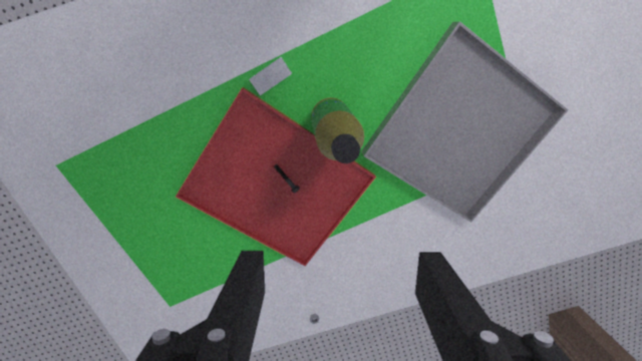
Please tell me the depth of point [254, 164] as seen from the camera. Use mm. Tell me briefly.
Maybe 553 mm.
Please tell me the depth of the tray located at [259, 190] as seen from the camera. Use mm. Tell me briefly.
Maybe 569 mm.
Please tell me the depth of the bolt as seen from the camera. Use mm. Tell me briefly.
Maybe 555 mm.
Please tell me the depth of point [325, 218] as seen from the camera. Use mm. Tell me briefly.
Maybe 597 mm.
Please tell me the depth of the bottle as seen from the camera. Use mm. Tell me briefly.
Maybe 401 mm.
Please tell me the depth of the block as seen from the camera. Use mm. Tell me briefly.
Maybe 492 mm.
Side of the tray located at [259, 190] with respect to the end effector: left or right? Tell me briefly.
It's left for the tray located at [259, 190].
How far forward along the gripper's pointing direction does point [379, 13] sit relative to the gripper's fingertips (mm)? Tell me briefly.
401 mm or so.
